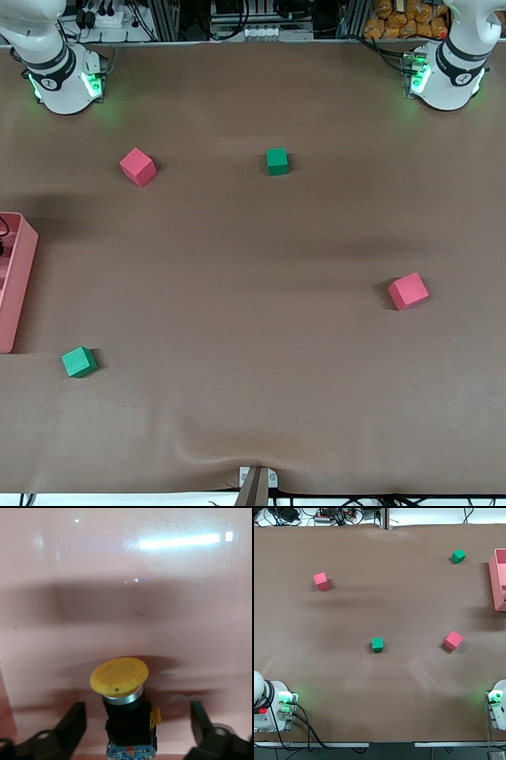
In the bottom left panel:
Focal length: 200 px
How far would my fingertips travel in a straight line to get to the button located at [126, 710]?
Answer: 3.2 centimeters
